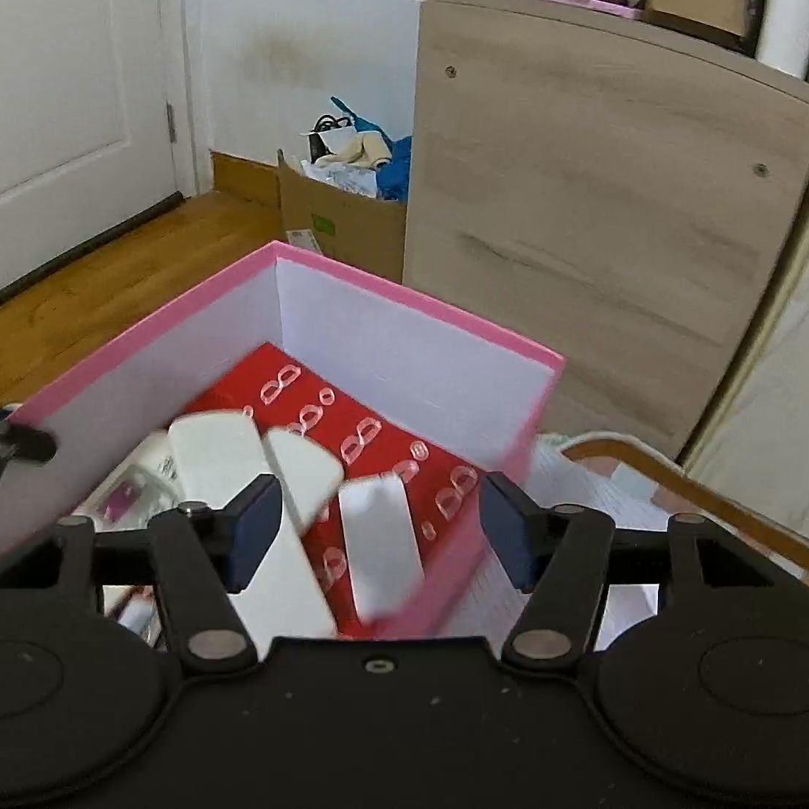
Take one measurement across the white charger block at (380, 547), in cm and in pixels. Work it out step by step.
True size ~ 3.7 cm
Edges: (346, 554), (416, 540)
Size in pixels = sqrt((416 - 346)**2 + (554 - 540)**2) = 71 px
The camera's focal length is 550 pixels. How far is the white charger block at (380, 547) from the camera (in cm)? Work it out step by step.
Distance = focal length * true size / size in pixels = 550 * 3.7 / 71 = 28.7 cm
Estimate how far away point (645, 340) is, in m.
0.593
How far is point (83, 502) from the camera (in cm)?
26.8
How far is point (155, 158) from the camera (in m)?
1.284
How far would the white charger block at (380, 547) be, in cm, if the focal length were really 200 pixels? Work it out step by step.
Distance = focal length * true size / size in pixels = 200 * 3.7 / 71 = 10.4 cm
